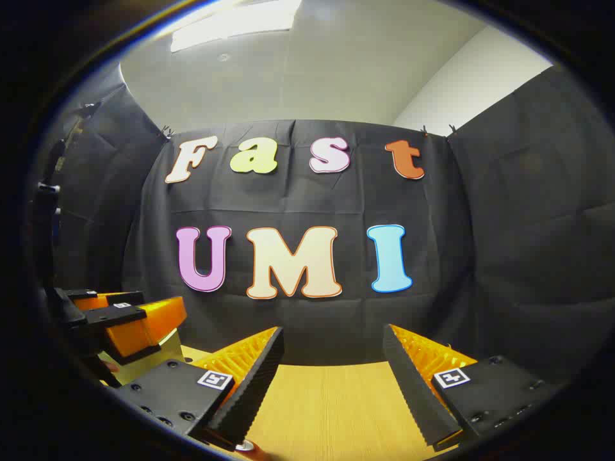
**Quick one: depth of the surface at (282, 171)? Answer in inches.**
35.1in

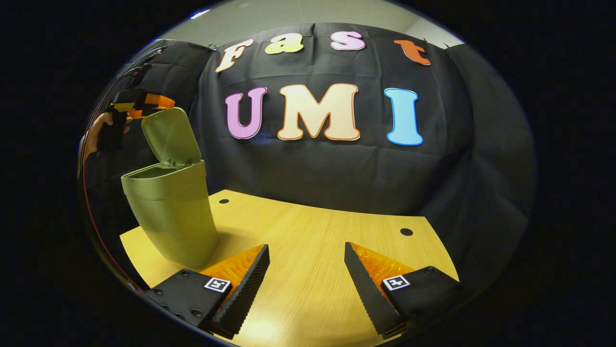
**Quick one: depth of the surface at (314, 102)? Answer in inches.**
23.0in

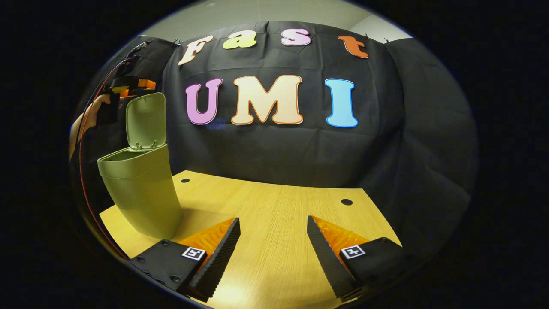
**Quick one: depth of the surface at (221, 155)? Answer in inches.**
29.8in

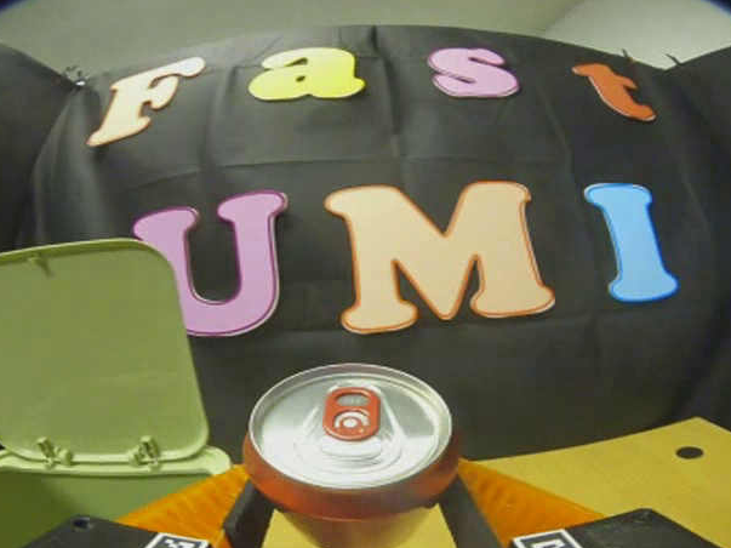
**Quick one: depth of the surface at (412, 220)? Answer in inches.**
23.5in

